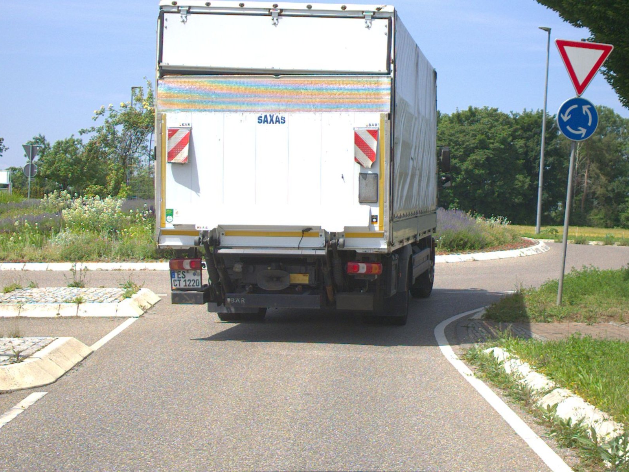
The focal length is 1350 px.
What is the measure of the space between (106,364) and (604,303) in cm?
872

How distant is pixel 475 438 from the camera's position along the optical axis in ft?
28.7

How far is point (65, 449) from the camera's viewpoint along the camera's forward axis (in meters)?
8.35

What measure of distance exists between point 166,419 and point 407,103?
5.51 meters

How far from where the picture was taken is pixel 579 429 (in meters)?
8.66

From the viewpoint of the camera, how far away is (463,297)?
71.5 ft

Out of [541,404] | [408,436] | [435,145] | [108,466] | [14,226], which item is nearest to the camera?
[108,466]

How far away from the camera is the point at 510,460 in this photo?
8.00 meters

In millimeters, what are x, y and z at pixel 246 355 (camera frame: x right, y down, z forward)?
(-679, 1188, 13493)

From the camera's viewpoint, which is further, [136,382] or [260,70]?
[260,70]

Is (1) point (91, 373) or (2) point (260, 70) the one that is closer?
(1) point (91, 373)

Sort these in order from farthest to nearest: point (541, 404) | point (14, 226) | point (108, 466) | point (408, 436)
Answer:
point (14, 226)
point (541, 404)
point (408, 436)
point (108, 466)

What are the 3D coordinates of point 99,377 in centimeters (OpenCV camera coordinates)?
(-186, 122, 1170)

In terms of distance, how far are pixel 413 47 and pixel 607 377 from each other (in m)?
6.12

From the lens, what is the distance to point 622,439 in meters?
8.13

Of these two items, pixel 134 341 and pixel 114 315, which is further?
pixel 114 315

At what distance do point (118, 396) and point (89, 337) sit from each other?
15.5ft

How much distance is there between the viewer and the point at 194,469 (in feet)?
25.4

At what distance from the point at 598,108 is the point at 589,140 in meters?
0.45

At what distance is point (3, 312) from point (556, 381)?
29.6ft

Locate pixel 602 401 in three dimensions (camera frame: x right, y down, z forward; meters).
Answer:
(2.03, 1.15, 9.48)

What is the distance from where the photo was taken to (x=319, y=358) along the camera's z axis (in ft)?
43.4

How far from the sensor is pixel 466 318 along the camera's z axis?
717 inches
